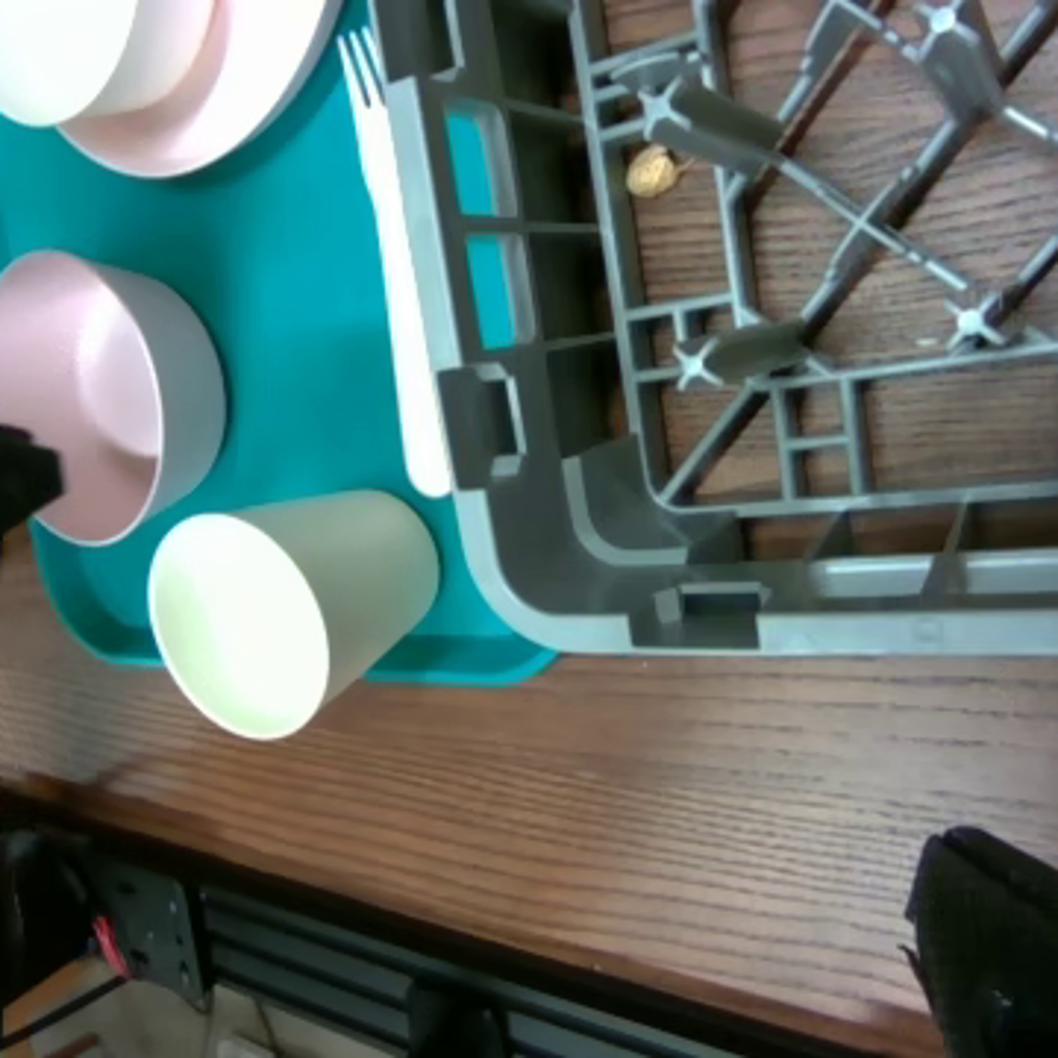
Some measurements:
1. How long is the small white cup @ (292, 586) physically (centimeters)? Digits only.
9.8
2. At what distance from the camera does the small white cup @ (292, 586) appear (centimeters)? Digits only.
29.1
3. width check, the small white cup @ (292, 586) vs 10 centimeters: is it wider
No
